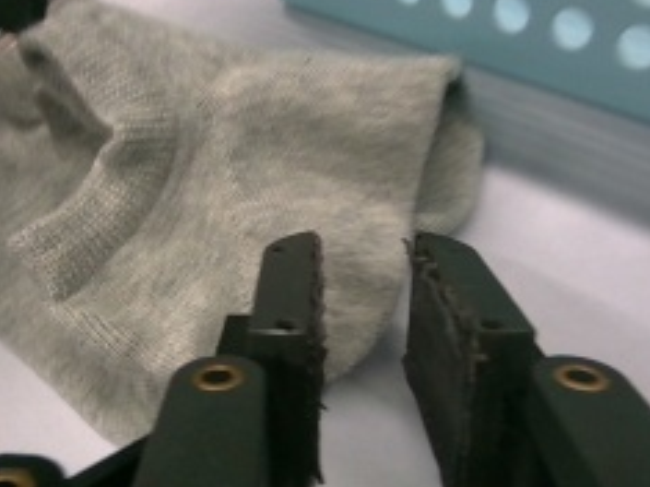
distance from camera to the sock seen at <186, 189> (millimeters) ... 148
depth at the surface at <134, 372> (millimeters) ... 116
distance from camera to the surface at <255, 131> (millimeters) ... 146
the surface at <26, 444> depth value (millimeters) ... 128
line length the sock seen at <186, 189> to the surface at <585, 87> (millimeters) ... 99
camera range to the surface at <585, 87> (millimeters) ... 143
